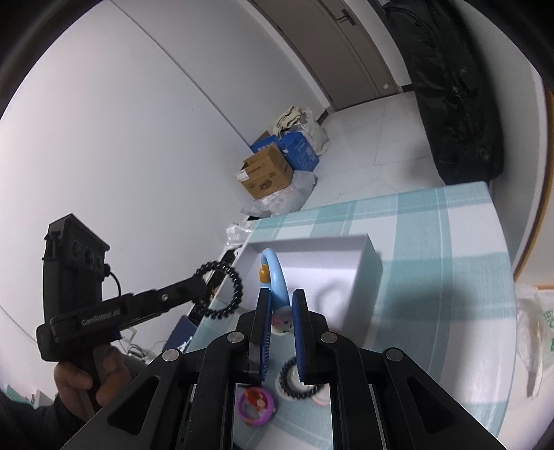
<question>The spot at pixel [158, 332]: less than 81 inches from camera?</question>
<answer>Yes</answer>
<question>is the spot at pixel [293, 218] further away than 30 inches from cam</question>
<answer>No</answer>
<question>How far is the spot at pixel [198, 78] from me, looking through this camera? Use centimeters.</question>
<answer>About 103.9 centimeters</answer>
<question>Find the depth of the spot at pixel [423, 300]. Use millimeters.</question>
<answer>About 171 millimeters</answer>
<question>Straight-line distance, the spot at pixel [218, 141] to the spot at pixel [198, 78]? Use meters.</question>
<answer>About 0.510 meters</answer>
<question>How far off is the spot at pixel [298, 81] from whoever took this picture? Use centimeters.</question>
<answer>About 182.8 centimeters</answer>
